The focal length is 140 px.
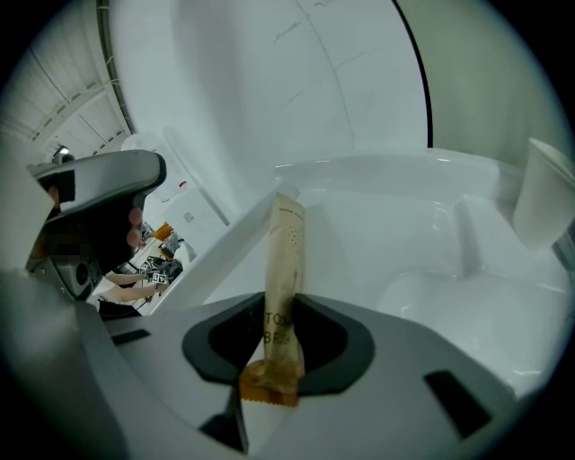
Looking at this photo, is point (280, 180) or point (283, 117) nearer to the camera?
point (283, 117)

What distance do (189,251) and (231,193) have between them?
56.7 centimetres

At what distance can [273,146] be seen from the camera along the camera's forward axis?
0.244 m

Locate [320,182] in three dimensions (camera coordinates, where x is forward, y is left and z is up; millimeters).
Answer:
(205, -54, 71)

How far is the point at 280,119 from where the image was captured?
190 mm

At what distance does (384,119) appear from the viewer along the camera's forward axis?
0.363 feet

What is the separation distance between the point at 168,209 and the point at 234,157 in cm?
59.1

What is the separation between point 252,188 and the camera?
1.320 ft

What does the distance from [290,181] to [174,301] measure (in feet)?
0.853

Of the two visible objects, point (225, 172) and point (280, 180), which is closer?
point (280, 180)

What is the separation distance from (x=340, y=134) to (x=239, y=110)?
0.211 meters

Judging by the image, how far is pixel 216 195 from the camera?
0.660 metres

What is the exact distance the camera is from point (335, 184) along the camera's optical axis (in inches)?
7.46

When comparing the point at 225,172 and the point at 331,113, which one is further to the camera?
the point at 225,172

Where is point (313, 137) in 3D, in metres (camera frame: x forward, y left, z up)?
(0.185, -0.042, 0.140)

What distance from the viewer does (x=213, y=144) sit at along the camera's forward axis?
1.165 feet

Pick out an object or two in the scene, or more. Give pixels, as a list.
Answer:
- packet [288,237]
- counter [378,225]

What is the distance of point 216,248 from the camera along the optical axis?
0.166 m
